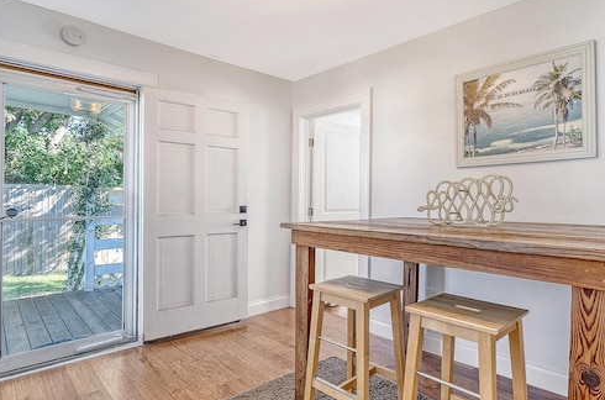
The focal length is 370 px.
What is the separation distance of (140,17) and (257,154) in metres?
1.44

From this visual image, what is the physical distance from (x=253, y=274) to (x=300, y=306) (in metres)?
1.70

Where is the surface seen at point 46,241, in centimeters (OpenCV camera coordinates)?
(-174, 28, 265)

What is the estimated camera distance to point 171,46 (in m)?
3.04

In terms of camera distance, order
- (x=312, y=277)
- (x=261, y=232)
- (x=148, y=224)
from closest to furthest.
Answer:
(x=312, y=277)
(x=148, y=224)
(x=261, y=232)

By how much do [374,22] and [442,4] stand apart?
0.46 metres

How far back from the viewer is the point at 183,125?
308 cm

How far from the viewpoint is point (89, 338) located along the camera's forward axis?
9.23 feet

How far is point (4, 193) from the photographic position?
248cm

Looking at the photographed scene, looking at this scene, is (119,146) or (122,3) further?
(119,146)

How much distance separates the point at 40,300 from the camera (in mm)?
2655

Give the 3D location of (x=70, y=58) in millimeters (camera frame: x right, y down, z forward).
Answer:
(-1529, -938, 2598)

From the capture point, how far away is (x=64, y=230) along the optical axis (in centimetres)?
273

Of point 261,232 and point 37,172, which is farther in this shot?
point 261,232

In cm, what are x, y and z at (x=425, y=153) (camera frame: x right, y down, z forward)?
(90, -34, 264)

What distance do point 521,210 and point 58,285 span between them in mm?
3137

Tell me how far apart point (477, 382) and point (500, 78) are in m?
1.89

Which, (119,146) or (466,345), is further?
(119,146)

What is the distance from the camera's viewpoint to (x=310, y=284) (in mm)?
1912

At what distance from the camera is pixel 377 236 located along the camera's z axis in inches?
59.6

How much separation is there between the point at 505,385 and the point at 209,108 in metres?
2.96

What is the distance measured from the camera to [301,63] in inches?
131

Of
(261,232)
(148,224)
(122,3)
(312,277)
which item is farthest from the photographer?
(261,232)
